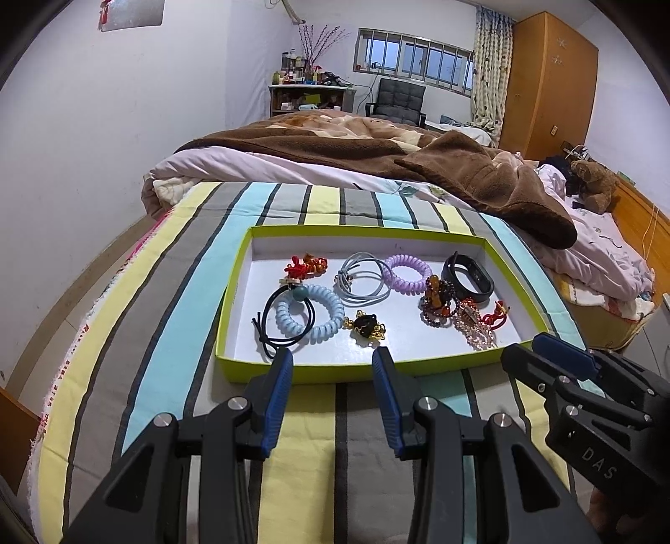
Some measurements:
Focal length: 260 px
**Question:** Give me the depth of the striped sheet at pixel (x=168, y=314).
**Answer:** 20 cm

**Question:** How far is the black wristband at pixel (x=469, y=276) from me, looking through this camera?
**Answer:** 27 cm

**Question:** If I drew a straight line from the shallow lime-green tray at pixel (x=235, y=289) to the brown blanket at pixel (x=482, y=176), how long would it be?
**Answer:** 67 cm

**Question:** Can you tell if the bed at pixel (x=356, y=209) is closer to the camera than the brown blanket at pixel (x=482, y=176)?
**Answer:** yes

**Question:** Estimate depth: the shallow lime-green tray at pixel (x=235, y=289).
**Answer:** 20 cm

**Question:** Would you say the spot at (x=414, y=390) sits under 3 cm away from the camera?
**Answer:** no

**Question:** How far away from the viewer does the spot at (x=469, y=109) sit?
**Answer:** 180 cm

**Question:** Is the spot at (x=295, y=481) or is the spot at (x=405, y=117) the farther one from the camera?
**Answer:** the spot at (x=405, y=117)

